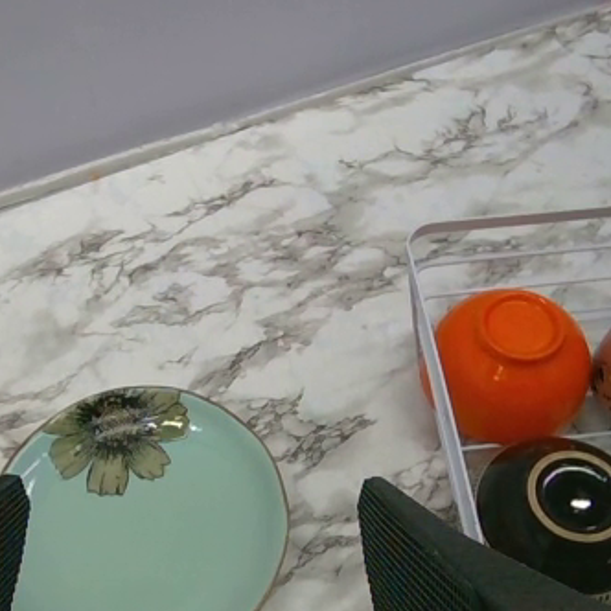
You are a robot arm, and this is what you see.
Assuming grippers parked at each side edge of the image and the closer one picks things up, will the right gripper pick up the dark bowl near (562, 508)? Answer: yes
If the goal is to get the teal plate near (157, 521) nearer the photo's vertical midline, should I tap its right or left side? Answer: left
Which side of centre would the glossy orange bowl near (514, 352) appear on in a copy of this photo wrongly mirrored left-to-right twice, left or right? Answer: right
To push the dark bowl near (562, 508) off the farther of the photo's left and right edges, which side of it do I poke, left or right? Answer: right
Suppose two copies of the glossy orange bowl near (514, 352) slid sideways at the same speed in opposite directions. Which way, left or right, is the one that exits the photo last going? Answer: left
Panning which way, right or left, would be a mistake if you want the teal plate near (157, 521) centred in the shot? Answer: right
